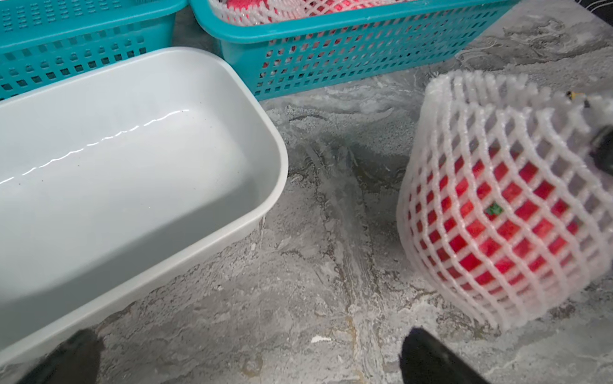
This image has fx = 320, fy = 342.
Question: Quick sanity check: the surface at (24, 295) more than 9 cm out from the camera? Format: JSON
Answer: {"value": true}

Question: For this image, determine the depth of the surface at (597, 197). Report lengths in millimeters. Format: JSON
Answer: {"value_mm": 161}

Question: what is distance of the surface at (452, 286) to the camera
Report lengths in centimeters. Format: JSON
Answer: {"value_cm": 21}

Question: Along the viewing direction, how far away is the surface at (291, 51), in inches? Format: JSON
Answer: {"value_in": 10}

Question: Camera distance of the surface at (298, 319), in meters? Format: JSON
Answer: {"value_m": 0.24}

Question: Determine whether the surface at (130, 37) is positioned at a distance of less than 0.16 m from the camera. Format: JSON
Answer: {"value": false}

